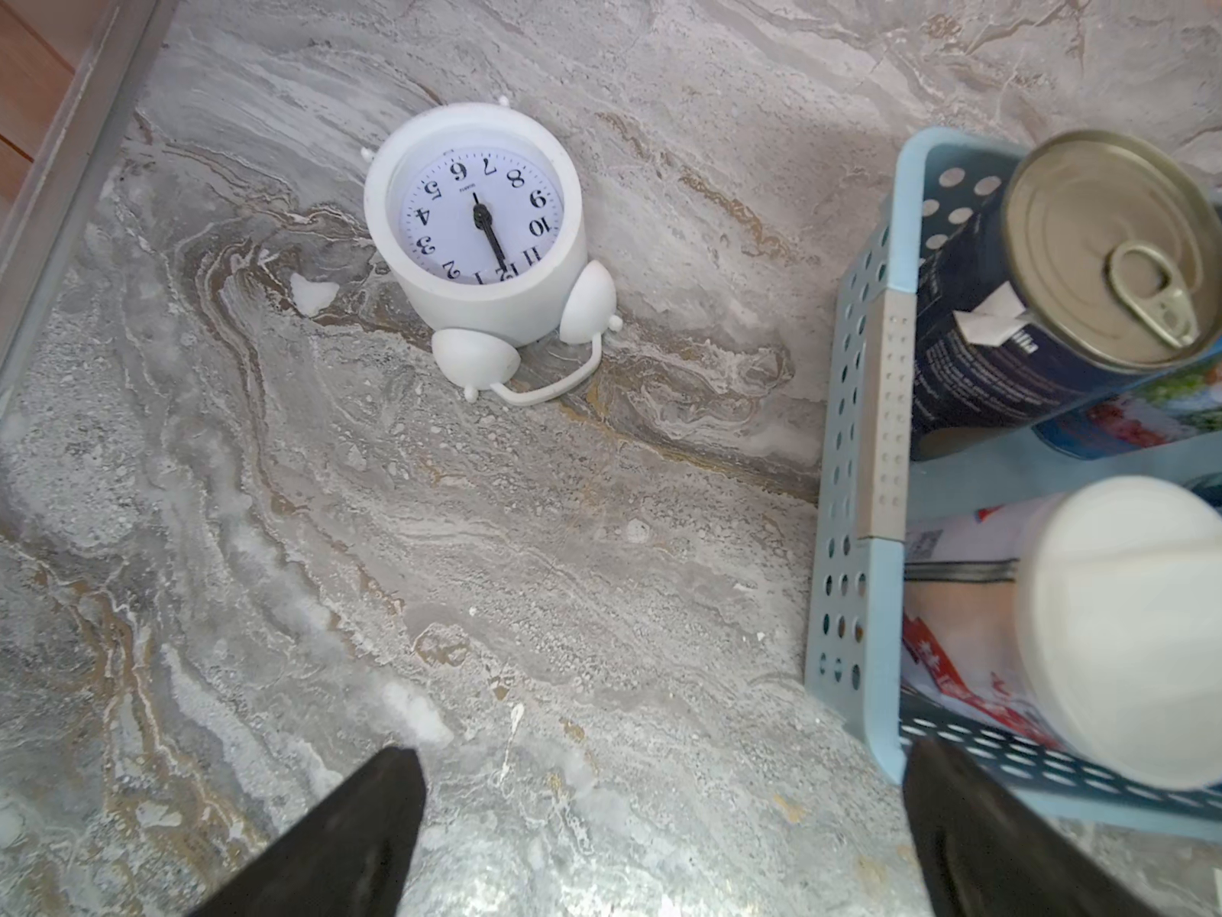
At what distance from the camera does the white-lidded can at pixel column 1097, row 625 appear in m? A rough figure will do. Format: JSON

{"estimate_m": 0.12}

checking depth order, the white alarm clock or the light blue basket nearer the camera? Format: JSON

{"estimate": "light blue basket"}

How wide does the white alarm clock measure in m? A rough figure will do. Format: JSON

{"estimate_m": 0.08}

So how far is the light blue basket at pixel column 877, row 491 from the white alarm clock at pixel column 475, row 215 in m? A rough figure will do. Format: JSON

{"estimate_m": 0.19}

